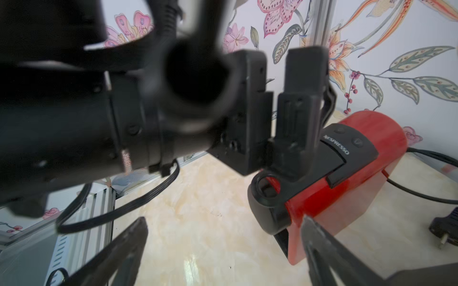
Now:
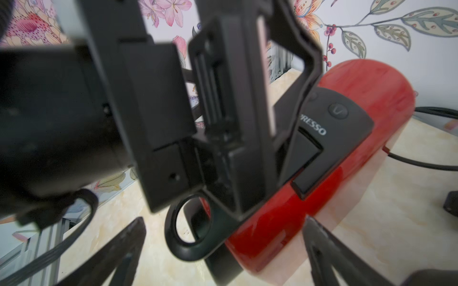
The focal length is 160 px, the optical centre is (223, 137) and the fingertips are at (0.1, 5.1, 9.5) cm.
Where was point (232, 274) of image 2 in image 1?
[285, 223]
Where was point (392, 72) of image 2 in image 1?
[394, 124]
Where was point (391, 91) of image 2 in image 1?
[392, 136]
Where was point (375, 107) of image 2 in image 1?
[380, 144]
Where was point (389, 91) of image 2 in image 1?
[391, 136]
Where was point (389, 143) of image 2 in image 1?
[388, 169]
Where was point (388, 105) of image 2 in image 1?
[389, 144]
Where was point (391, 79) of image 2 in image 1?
[392, 128]
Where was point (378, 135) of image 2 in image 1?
[380, 161]
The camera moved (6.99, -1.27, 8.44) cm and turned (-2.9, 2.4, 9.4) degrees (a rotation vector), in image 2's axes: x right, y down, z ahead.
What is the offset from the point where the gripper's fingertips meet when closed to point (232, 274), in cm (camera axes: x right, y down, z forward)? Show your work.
Match in image 1: (285, 223)
Lens distortion: small
With the camera's turn undone = (285, 223) rotated by (2.9, -2.4, -9.4) degrees = (288, 201)
Disparity in y = 201 - 274 = -73 px
Pixels from centre = 201 - 137 = 64 px
Depth = (focal length × move down - pixels from centre × move ahead) / disparity = (160 × (-1.27) - 64 × 8.44) / (-73) = (-203.2 - 540.16) / (-73) = -743.36 / (-73) = 10.2 cm
Right of the camera ≈ 0.6 cm
Down from the camera ≈ 8.2 cm
Offset = (right, down, depth) - fingertips = (0.6, 8.2, 10.2) - (0.1, 5.1, 9.5) = (0.5, 3.1, 0.7) cm
Between the fingers? no
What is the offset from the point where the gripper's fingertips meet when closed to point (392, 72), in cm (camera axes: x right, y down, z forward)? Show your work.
Match in image 1: (394, 124)
Lens distortion: small, but non-square pixels can throw off triangulation
Depth by eye ≈ 12.2 cm
Right of the camera ≈ 12.9 cm
Down from the camera ≈ -4.6 cm
Offset = (right, down, depth) - fingertips = (12.9, -4.6, 12.2) - (0.1, 5.1, 9.5) = (12.8, -9.7, 2.7) cm
Between the fingers? no
